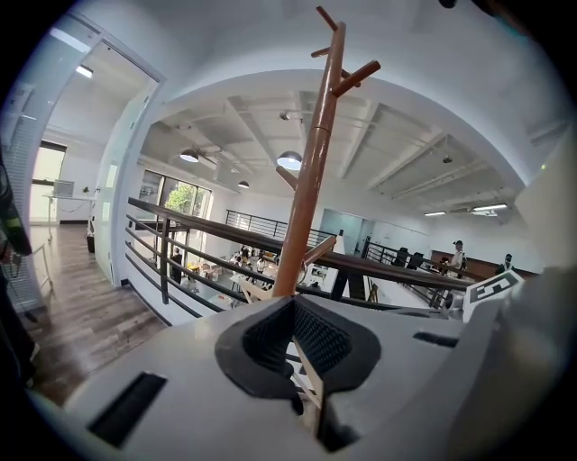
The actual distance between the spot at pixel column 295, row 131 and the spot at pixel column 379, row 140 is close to 2.34 m.
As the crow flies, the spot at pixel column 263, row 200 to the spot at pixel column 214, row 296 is 4.68 m.
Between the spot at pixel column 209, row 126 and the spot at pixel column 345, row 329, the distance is 5.00 m.
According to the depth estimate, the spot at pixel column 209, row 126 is 3.14 m from the camera.
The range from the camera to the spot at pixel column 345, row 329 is 0.06 m.
